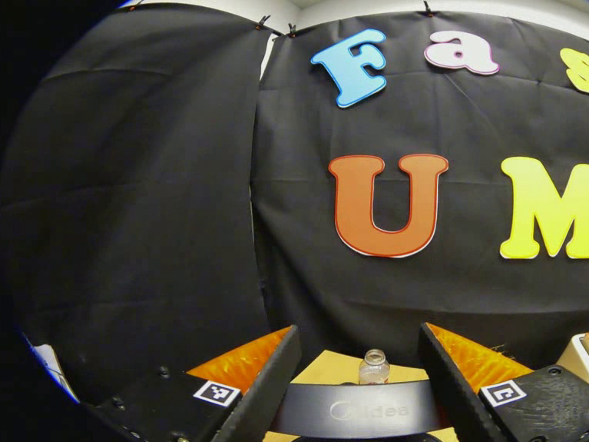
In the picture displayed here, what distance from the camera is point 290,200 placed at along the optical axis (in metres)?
0.70

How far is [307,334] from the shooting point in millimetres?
738

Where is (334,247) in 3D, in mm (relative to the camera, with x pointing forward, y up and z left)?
(639, -81, -104)

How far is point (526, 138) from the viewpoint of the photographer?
35.8 cm

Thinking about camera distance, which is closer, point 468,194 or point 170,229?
point 468,194

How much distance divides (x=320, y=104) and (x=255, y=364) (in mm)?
731

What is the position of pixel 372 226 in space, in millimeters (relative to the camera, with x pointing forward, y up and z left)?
(580, -15, -190)

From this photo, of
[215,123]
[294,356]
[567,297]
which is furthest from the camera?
[215,123]

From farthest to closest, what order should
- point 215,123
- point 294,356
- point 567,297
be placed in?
point 215,123
point 567,297
point 294,356

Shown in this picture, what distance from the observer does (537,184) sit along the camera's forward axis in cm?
35.2

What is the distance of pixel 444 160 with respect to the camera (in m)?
0.48

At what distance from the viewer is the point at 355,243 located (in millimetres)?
605

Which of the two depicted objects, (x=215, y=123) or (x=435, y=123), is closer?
(x=435, y=123)

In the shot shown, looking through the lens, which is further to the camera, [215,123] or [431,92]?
[215,123]

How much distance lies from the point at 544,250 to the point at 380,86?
660 mm

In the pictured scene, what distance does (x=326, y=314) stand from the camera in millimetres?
659

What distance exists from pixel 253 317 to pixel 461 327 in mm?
626

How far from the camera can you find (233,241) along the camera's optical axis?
0.72 meters

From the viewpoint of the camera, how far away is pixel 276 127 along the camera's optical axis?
2.352 feet

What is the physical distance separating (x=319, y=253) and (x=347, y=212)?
0.488ft

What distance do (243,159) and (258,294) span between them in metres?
0.48

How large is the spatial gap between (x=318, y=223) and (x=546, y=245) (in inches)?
23.79

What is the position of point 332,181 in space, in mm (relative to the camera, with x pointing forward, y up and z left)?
(643, 121, -99)
